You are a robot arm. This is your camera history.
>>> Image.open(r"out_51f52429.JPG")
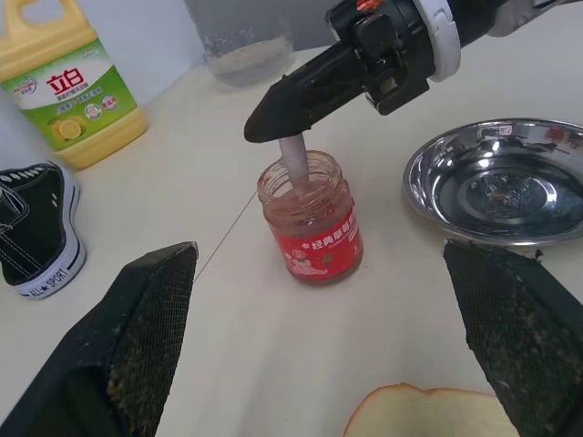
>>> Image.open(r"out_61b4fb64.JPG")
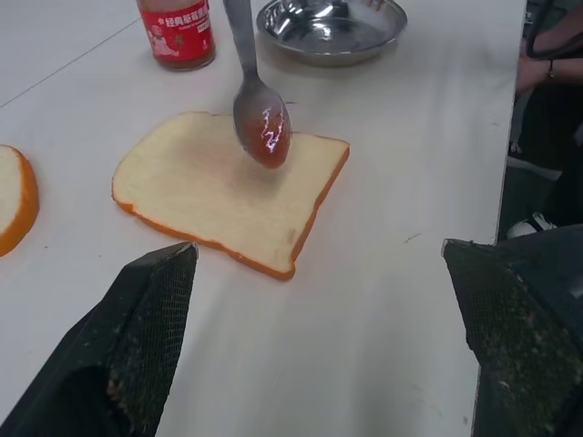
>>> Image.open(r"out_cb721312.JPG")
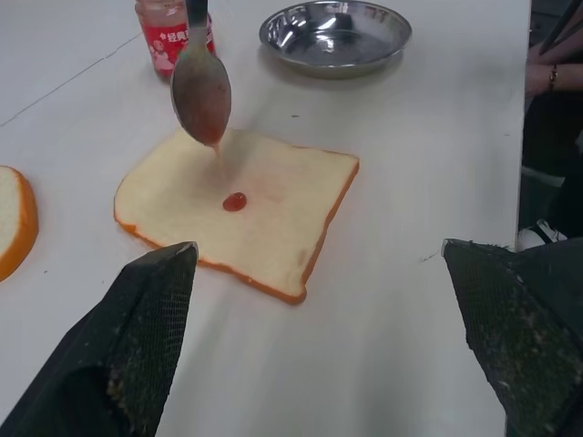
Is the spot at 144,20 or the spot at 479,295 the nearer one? the spot at 479,295
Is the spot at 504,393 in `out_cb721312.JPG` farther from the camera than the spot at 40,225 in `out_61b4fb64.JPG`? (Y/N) N
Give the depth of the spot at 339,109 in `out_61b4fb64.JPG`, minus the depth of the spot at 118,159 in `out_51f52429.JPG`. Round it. -26 cm
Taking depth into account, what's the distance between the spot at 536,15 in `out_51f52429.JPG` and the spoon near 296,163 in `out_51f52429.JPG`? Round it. 14 cm
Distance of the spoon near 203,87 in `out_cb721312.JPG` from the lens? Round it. 18 cm
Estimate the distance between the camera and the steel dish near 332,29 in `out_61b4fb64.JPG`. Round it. 36 cm
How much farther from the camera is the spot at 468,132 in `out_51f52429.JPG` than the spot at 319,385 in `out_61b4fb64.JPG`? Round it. 12 cm
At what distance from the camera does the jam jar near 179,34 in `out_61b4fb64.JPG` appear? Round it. 30 cm
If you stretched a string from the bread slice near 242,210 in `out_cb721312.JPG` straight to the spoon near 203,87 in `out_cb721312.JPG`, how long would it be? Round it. 8 cm
